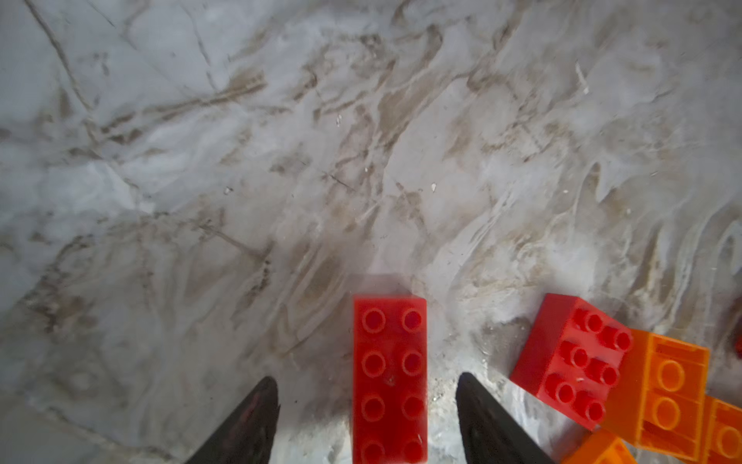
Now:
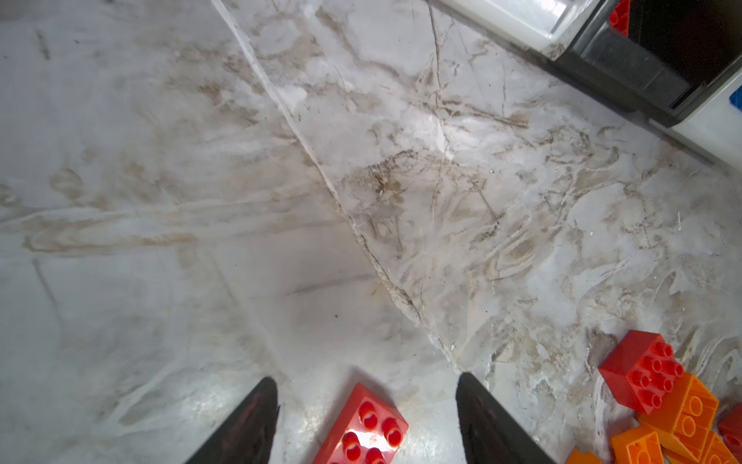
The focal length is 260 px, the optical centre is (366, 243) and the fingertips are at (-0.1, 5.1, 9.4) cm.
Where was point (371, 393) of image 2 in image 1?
out of view
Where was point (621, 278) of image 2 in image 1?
[507, 226]
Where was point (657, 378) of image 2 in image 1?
[591, 369]
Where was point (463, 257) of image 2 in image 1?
[229, 346]
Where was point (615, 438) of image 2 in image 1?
[574, 457]
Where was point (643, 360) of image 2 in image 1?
[561, 354]
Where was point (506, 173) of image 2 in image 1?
[254, 179]
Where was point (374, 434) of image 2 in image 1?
out of view
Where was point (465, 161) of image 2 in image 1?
[177, 201]
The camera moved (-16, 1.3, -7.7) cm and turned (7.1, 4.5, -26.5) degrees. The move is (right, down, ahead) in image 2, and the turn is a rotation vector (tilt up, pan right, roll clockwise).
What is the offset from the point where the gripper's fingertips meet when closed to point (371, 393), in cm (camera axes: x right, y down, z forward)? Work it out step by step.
Match in image 1: out of view, so can't triangulate
Depth ≈ 15.8 cm
Right of the camera ≈ 0.4 cm
Down from the camera ≈ 8.5 cm
Offset = (right, down, depth) - fingertips = (0.4, 8.5, 15.8) - (-0.1, 5.1, 9.4) = (0.5, 3.4, 6.4) cm
Would the fingertips close on that exact spot? no
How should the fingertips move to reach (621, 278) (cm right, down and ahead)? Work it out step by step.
Match in image 1: (507, 226)
Lens distortion: small
Without the rotation = (507, 226) rotated by (-7.1, -4.5, 26.5) degrees = (470, 316)
Shift in x = 470 - 621 = -151 px
Pixels from centre = 470 - 366 = 104 px
Depth = (focal length × move right - pixels from centre × move ahead) / shift = (260 × (-16) - 104 × (-7.7)) / (-151) = (-4160 - (-800.8)) / (-151) = -3359.2 / (-151) = 22.2 cm
Right of the camera ≈ 21.9 cm
Down from the camera ≈ 2.8 cm
Offset = (right, down, depth) - fingertips = (21.9, 2.8, 22.2) - (-0.1, 5.1, 9.4) = (22.0, -2.3, 12.8) cm
Would the fingertips close on that exact spot? no
